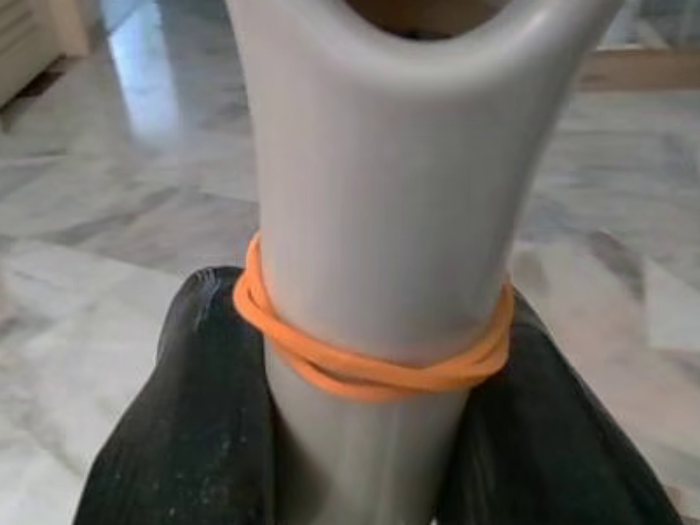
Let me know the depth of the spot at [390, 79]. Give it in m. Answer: It's 0.068 m away.
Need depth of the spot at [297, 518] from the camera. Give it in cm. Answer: It's roughly 7.4 cm from the lens.
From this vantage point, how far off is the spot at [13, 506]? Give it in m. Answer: The spot at [13, 506] sits about 0.950 m away.
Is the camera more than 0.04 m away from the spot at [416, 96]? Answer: Yes
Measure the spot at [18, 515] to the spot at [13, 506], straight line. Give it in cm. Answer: I'd say 2.0 cm.
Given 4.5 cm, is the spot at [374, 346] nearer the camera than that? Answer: No
